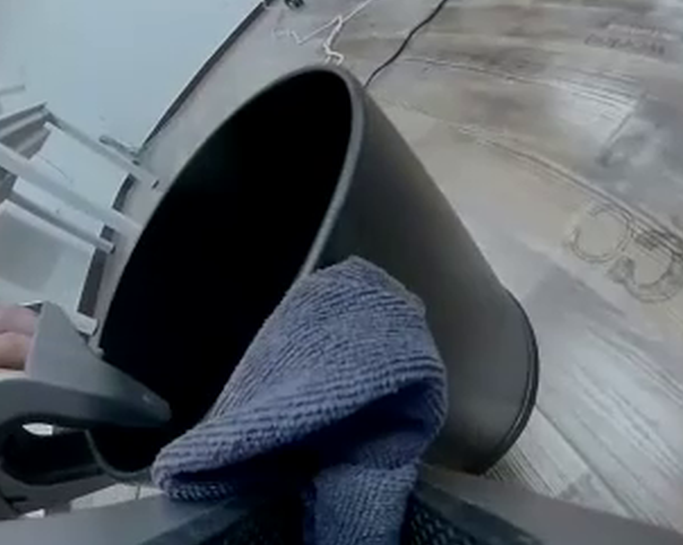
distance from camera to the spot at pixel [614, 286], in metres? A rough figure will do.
0.24 m from the camera.
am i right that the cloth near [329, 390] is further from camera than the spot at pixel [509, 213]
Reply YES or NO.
NO.
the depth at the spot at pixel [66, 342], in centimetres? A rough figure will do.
Looks like 15 cm.
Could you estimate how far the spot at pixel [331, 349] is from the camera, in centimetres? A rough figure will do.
Somewhere near 8 cm.
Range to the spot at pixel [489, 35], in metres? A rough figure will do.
Its depth is about 0.51 m.
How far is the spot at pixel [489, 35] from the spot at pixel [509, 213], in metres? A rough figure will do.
Close to 0.40 m.
